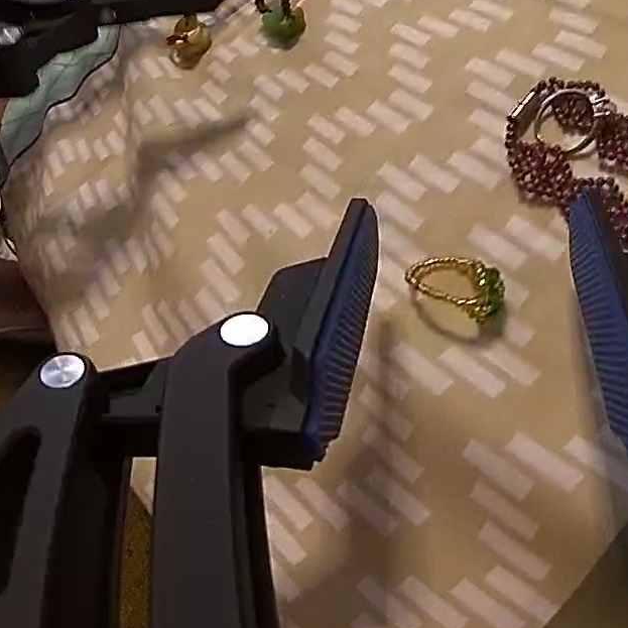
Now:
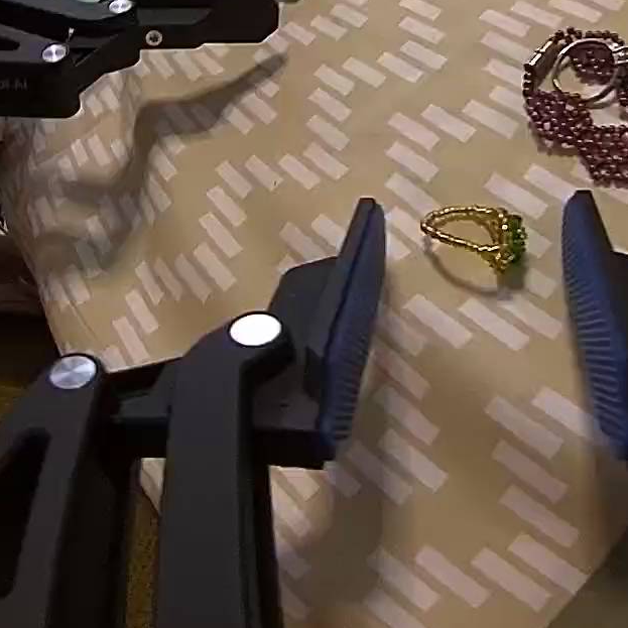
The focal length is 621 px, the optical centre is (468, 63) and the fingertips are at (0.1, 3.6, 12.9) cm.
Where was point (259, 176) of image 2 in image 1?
[255, 224]
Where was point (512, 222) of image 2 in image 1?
[490, 276]
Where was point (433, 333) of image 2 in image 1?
[416, 379]
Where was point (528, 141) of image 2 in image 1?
[510, 193]
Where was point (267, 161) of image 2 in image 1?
[263, 210]
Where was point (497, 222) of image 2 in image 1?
[477, 275]
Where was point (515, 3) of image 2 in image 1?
[500, 51]
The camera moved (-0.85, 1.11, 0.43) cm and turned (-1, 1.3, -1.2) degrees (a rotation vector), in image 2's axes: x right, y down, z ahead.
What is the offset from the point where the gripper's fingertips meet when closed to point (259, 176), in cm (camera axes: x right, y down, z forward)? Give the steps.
Same point in image 1: (255, 224)
Lens distortion: too large to triangulate
Depth ≈ 16.4 cm
Right of the camera ≈ -5.8 cm
Down from the camera ≈ 3.2 cm
Offset = (right, down, depth) - fingertips = (-5.8, 3.2, 16.4) - (0.1, 3.6, 12.9) = (-5.9, -0.4, 3.5) cm
Between the fingers? no
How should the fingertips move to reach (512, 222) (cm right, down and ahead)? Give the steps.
Same point in image 1: (490, 276)
Lens distortion: too large to triangulate
Depth ≈ 12.9 cm
Right of the camera = (x - centre x) · depth / focal length = (512 - 468) · 12.9 / 621 = 0.9 cm
Down from the camera = (y - centre y) · depth / focal length = (222 - 63) · 12.9 / 621 = 3.3 cm
Offset = (right, down, depth) - fingertips = (0.9, 3.3, 12.9) - (0.1, 3.6, 12.9) = (0.8, -0.3, 0.0) cm
Between the fingers? yes
